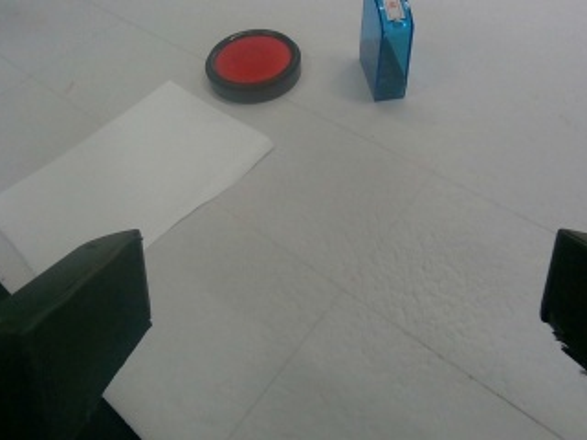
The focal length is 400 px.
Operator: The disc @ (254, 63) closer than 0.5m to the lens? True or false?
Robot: True.
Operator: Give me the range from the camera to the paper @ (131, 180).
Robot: About 0.254m.
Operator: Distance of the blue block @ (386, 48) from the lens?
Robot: About 0.239m.
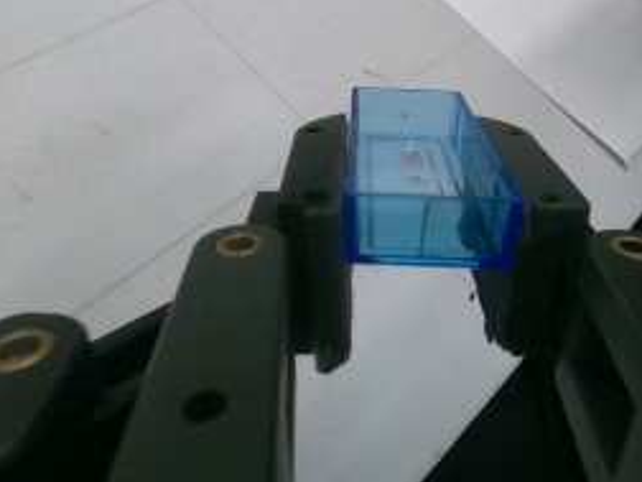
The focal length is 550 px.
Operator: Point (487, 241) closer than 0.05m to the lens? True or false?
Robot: False.
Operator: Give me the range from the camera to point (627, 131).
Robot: About 0.237m.
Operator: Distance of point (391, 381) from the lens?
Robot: About 0.178m.
